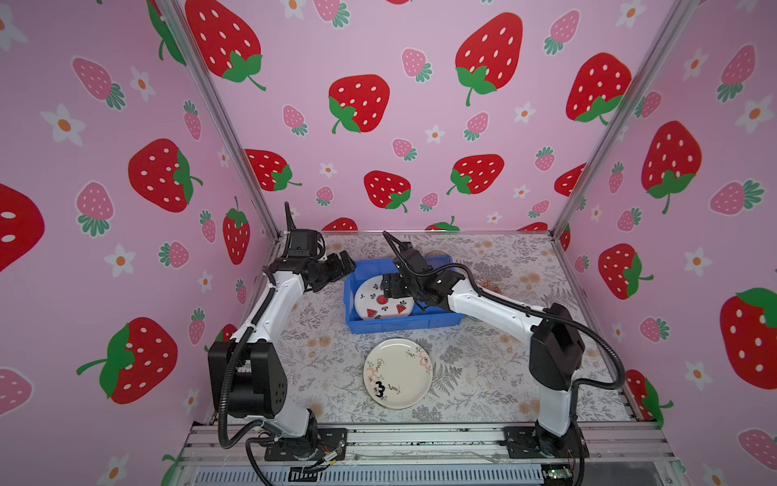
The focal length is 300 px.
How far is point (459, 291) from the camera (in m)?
0.60
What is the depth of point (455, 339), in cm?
94.9
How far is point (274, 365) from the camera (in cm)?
45.7
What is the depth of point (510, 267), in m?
1.14
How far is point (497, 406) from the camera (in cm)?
81.8
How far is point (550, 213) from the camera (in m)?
1.21
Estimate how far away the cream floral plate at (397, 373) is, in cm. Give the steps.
Actual span ≈ 19.8 cm
Edge pixels: (372, 348), (422, 398)
Span in pixels = √((422 - 372)² + (398 - 348)²) = 71 px
Depth = focal length × actual span / span in pixels = 300 × 19.8 / 71 = 83.7 cm
